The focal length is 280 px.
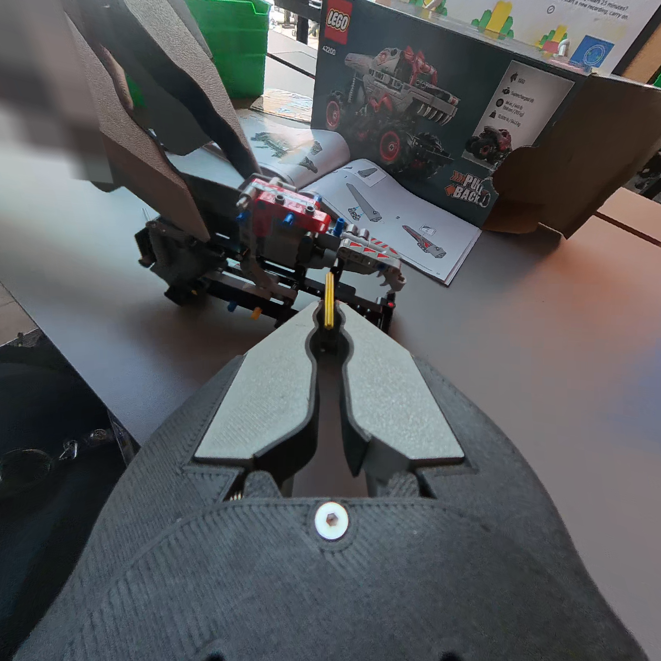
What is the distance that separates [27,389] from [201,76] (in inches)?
9.65

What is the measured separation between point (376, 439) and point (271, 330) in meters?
0.15

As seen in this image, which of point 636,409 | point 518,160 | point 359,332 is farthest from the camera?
point 518,160

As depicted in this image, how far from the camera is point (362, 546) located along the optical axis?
4.7cm

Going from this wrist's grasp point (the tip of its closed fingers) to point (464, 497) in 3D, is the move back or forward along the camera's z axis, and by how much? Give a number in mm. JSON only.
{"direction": "back", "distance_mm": 96}

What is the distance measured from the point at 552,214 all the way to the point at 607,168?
6.3 cm

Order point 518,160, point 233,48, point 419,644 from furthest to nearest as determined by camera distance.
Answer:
point 233,48 → point 518,160 → point 419,644

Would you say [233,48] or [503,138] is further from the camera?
[233,48]

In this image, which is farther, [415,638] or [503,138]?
[503,138]

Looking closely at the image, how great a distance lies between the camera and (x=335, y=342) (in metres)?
0.19

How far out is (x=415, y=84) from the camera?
28.4 centimetres

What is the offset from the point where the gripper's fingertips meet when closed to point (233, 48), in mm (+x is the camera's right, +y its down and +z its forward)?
(-132, -372, 226)

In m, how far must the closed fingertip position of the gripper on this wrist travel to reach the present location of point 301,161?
0.24

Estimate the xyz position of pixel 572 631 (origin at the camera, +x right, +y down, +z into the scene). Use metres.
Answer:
(0.034, 0.042, 0.038)

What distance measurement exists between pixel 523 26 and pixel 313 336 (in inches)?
18.72

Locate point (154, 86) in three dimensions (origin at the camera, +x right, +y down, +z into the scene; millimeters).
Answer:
(-94, -131, 148)

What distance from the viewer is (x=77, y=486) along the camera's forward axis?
181mm

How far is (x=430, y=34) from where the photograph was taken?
256 mm

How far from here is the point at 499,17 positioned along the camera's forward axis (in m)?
0.33

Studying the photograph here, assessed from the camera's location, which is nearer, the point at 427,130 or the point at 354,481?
the point at 354,481

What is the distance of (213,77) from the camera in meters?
0.14

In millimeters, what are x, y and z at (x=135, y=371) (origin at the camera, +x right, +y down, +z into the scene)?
(-121, 26, 173)

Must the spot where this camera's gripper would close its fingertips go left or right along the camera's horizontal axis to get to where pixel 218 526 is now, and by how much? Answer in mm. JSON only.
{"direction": "left", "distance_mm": 19}

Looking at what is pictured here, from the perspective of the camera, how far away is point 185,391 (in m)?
0.17

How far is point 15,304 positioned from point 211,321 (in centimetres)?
128.4

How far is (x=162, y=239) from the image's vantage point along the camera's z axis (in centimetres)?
16.1

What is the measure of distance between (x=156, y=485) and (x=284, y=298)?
0.13 meters
